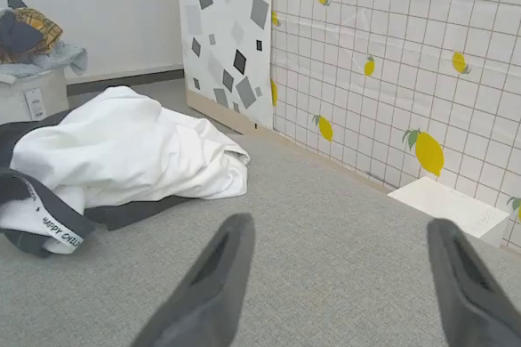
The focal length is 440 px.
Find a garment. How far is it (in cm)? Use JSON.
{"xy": [120, 157], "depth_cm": 37.4}
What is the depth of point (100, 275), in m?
0.344
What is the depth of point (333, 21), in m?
1.110
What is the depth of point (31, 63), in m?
1.288
